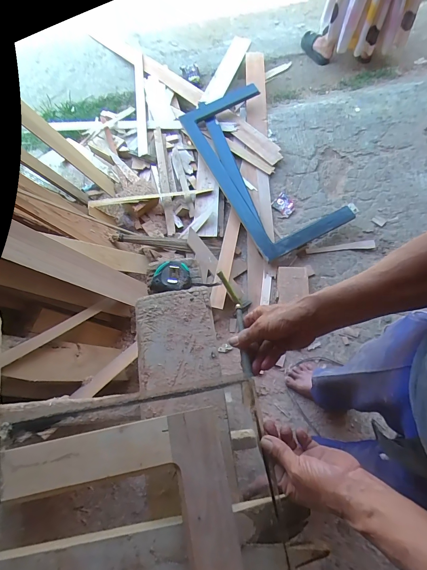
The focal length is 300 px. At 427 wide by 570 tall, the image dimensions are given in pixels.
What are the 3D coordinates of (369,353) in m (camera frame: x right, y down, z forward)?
(0.263, 0.115, 0.511)

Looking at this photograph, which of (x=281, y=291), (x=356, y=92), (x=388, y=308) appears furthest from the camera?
(x=356, y=92)

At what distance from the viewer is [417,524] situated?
30.3 centimetres

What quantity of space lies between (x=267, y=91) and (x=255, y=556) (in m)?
1.851

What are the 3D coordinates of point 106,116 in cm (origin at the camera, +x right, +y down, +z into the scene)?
(-59.0, -92.8, 167.6)

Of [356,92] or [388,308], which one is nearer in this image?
[388,308]

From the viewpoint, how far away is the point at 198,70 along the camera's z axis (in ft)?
5.573

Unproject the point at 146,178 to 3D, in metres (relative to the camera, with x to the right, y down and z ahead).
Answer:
(-0.317, -0.504, 1.439)

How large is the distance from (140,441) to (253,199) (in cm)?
119.4

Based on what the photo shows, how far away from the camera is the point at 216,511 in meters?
0.398

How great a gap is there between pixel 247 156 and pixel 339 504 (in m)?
1.404

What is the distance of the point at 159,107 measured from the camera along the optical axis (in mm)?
1555

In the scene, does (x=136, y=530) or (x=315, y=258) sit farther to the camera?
(x=315, y=258)

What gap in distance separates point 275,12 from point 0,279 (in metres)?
2.391

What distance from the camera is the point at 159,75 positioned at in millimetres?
1670

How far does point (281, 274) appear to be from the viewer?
4.093 feet

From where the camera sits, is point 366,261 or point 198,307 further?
point 366,261

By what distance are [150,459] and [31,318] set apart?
656 millimetres

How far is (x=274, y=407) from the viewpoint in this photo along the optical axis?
1136 millimetres

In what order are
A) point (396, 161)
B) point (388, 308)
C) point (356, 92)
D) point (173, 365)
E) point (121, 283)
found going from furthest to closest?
point (356, 92)
point (396, 161)
point (121, 283)
point (173, 365)
point (388, 308)

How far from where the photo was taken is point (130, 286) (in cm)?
112.9

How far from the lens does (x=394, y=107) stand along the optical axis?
5.043 feet

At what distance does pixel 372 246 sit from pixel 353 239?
3.20 inches
